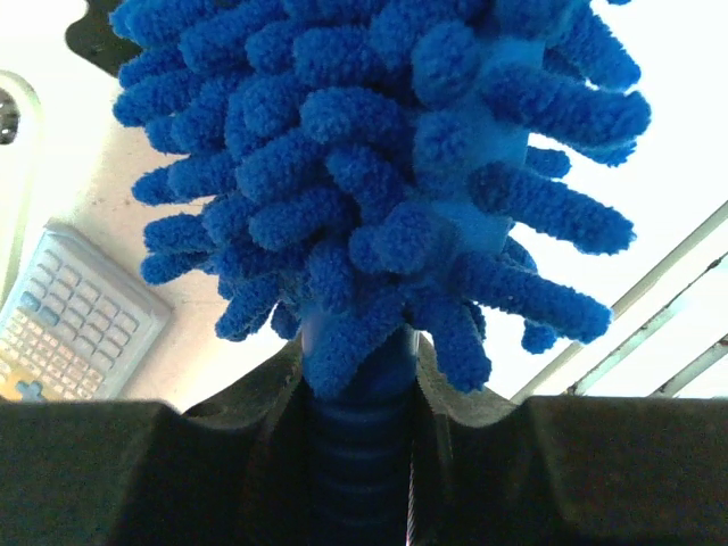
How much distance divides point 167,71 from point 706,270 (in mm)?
221

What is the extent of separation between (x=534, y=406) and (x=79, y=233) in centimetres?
27.2

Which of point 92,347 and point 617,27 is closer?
point 617,27

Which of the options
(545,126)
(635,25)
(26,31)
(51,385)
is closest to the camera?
(545,126)

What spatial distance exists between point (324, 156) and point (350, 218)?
0.036ft

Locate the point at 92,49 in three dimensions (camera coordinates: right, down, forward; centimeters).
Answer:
(-12.1, -9.9, 19.6)

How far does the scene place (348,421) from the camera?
92 mm

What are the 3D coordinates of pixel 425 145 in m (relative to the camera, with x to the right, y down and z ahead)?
(0.009, -0.019, 0.066)

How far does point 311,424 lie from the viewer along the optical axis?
96mm

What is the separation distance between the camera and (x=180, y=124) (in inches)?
2.96

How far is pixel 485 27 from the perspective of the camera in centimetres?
6.4

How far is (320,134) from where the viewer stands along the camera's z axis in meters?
0.066

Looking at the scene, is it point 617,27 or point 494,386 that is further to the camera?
point 494,386

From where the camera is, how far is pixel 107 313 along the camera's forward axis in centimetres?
23.9

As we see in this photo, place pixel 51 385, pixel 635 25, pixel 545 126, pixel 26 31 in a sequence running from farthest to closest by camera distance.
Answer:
pixel 51 385, pixel 26 31, pixel 635 25, pixel 545 126

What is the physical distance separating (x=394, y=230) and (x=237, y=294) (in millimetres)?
42

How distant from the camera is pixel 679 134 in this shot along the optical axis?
0.180 meters

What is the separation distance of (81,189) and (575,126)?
25.5 cm

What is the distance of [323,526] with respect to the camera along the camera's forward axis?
0.336 ft

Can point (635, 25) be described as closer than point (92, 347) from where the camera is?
Yes

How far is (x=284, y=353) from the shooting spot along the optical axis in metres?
0.111

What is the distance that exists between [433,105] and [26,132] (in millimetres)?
248

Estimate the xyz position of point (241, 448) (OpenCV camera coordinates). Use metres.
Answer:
(-0.015, 0.022, 0.055)
